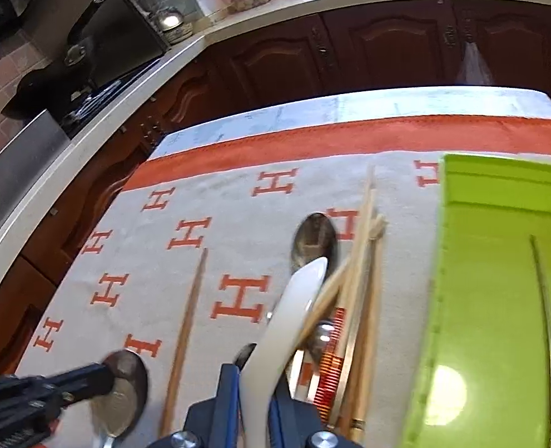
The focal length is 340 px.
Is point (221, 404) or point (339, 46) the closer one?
point (221, 404)

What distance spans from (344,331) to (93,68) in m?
0.904

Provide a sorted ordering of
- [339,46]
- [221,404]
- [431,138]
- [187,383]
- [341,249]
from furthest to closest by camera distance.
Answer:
[339,46] > [431,138] > [341,249] > [187,383] > [221,404]

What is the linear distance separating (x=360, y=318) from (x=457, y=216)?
0.125m

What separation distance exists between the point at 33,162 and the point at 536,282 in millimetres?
700

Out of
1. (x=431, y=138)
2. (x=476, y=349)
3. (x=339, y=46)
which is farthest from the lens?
(x=339, y=46)

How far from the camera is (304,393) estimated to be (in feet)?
0.656

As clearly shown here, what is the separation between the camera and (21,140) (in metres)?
0.463

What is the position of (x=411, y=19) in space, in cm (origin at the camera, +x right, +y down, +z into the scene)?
(36.9, -57.0, 75.4)

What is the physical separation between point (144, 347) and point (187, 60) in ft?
2.627

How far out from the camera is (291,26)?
33.69 inches

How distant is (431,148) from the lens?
0.334 meters

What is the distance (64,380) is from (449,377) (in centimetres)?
23.5

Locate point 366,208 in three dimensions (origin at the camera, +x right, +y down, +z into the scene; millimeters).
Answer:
(75, -14, 276)

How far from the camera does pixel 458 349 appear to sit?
0.183 metres

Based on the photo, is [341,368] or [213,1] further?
[213,1]

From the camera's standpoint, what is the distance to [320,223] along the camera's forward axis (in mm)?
269

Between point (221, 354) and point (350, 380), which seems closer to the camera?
point (350, 380)

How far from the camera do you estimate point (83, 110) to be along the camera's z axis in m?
0.725

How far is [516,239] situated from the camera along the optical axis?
0.727ft

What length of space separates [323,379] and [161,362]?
5.56 inches

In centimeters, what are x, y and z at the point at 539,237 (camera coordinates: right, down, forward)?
(21.2, -0.1, 21.3)

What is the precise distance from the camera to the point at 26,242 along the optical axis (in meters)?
0.431
